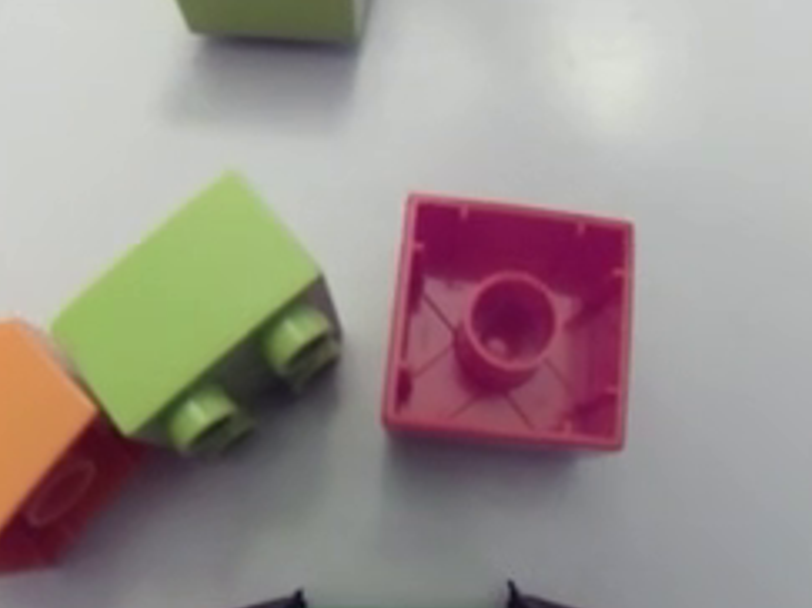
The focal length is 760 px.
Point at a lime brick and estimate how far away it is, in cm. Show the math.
Location: (202, 325)
Edge pixels: (106, 409), (302, 248)
Apparent span = √((302 − 106)² + (409 − 248)²) = 254 px
True span ≈ 3.1 cm
Distance from the camera = focal length × true span ÷ apparent span = 760 × 3.1 ÷ 254 = 9.3 cm
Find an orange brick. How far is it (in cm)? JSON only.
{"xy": [15, 459], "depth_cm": 8.7}
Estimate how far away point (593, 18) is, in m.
0.13
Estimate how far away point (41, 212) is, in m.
0.12
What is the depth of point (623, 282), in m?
0.10
